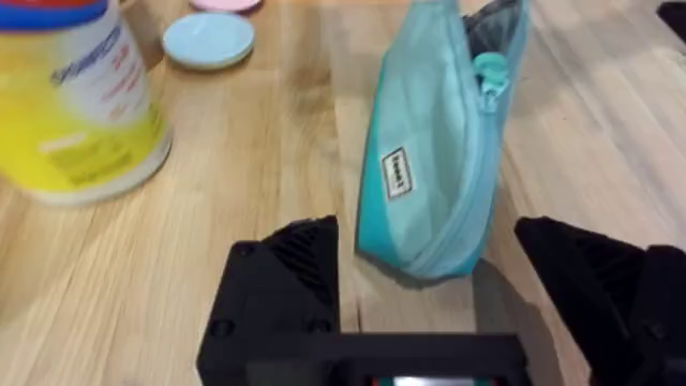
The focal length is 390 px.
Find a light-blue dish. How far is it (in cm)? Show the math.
Position in the image: (208, 38)
Endpoints: (163, 41), (252, 41)
Span in pixels = 252 - 163 = 89 px
True span ~ 7.7 cm
Depth = focal length * true span / span in pixels = 390 * 7.7 / 89 = 33.7 cm
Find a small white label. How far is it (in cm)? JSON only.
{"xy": [397, 167], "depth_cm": 23.7}
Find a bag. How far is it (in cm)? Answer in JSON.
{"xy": [453, 55], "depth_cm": 21.9}
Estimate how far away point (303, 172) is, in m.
0.29
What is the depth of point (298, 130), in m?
0.31
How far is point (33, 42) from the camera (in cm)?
17.3
